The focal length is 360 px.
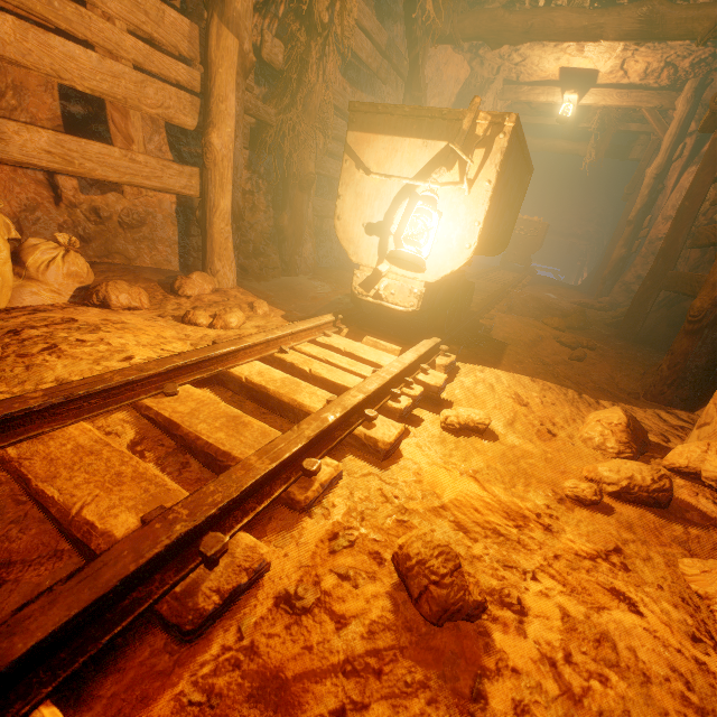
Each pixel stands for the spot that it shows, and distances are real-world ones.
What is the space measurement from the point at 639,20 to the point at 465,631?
686cm

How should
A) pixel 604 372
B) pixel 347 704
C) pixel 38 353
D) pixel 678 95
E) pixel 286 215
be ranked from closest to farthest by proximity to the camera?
1. pixel 347 704
2. pixel 38 353
3. pixel 604 372
4. pixel 286 215
5. pixel 678 95

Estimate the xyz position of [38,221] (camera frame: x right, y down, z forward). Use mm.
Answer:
(-2670, -1145, 2992)

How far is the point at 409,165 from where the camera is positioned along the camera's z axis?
216 cm

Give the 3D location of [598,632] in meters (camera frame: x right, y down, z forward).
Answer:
(0.60, 0.68, 0.89)

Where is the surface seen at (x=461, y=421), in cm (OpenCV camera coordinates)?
(55, 34, 193)

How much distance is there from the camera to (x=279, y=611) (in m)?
0.83

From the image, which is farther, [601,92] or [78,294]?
[601,92]

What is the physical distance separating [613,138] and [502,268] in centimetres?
554

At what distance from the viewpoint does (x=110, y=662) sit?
2.31 ft

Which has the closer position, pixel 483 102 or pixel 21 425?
pixel 21 425

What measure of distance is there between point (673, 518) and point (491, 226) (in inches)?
70.3

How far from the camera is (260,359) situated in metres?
2.08

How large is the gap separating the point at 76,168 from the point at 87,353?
1666 millimetres

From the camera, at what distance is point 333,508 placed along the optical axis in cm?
114

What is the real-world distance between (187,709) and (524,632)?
74 cm

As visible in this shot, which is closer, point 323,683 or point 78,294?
point 323,683

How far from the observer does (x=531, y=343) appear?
389 cm

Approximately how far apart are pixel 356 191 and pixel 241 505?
2060 mm

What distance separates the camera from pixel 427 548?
901 mm

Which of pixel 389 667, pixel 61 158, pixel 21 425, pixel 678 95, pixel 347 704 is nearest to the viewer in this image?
pixel 347 704

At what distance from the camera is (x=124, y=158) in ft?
8.92

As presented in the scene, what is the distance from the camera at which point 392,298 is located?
7.87 ft
